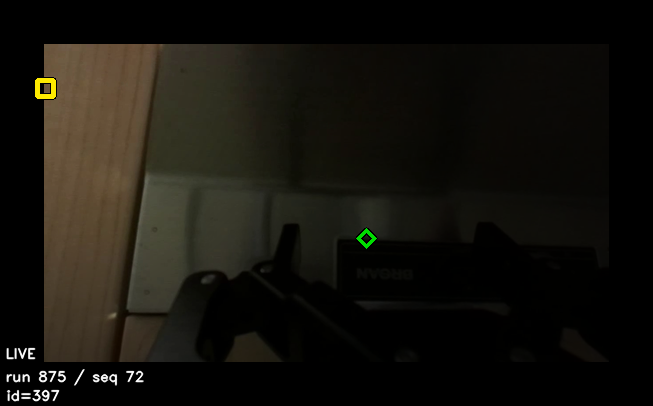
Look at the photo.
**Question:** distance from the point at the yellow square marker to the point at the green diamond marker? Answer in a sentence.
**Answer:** Taking depth into account, the point at the yellow square marker and the point at the green diamond marker are 185 mm apart.

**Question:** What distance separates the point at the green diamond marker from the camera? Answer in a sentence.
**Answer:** The camera is separated from the point at the green diamond marker by 167 mm.

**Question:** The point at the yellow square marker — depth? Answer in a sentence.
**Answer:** From where the picture was taken, the point at the yellow square marker is about 169 mm away.

